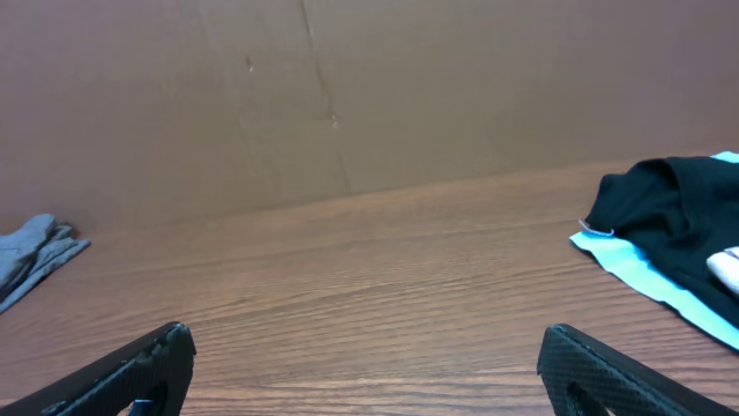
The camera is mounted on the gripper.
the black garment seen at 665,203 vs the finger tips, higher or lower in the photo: higher
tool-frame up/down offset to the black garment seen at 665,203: down: 7.9 cm
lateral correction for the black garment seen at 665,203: right
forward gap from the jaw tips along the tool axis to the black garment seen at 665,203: 26.6 cm
